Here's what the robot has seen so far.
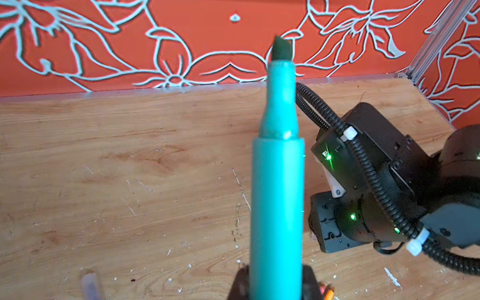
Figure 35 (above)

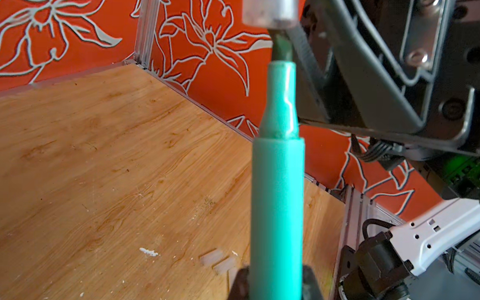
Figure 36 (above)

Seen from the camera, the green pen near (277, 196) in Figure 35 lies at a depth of 6.8 cm.
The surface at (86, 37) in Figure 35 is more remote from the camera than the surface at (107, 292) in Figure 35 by 12.5 cm.
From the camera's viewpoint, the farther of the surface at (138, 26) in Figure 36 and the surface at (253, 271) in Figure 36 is the surface at (138, 26) in Figure 36.
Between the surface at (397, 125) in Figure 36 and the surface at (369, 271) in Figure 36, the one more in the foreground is the surface at (397, 125) in Figure 36.
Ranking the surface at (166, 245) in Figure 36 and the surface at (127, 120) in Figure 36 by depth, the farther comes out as the surface at (127, 120) in Figure 36.
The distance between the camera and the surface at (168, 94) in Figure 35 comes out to 55.3 cm.
